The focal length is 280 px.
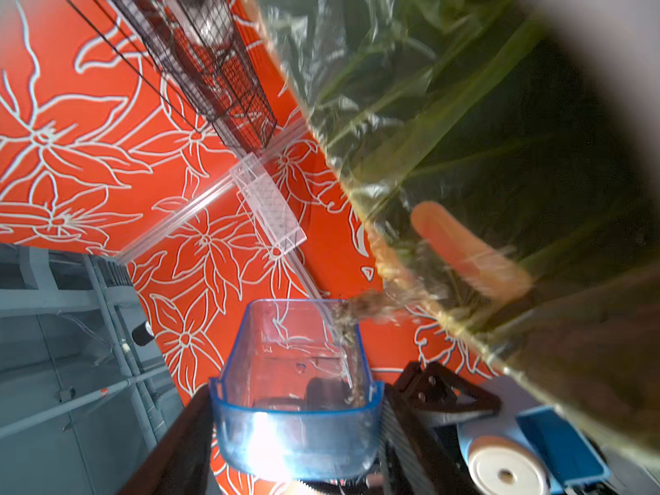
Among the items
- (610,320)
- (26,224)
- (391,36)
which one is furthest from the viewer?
(26,224)

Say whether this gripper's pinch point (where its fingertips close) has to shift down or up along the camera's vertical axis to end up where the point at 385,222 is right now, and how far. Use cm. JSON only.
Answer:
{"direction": "up", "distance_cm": 6.5}

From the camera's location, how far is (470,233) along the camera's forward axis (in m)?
0.181

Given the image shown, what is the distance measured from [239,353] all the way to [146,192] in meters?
0.702

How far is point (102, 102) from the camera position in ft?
1.388

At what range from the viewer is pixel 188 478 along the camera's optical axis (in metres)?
0.073

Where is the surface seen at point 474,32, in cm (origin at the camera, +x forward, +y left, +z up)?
(18.5, -9.0, 12.7)

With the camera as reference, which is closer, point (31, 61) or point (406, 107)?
point (406, 107)

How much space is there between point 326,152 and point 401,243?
83 mm

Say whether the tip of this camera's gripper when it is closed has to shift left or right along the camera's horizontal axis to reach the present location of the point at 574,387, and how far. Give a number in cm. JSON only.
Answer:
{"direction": "right", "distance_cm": 8.6}

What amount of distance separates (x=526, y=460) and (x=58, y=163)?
73.6cm

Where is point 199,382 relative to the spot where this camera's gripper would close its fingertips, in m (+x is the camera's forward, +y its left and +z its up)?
(0.673, 0.371, -0.316)

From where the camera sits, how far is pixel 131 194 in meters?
0.618

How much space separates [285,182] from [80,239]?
1.921 ft

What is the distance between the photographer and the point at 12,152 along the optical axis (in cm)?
39.1

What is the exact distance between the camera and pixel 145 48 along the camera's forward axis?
379 mm

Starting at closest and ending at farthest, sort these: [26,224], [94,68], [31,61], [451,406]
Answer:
[451,406], [31,61], [94,68], [26,224]

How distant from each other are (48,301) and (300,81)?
2376 millimetres

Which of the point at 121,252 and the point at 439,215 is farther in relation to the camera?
the point at 121,252

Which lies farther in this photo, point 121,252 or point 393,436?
point 121,252

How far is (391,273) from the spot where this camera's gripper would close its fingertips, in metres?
0.114

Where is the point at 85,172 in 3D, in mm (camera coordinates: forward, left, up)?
(500, 493, 140)

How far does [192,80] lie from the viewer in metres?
0.473

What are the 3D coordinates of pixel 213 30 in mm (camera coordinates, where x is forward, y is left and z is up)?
(350, 157, 271)

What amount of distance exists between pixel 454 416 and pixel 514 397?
0.048m

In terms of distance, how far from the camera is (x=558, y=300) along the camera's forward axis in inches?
4.88

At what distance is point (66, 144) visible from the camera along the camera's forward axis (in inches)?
17.15
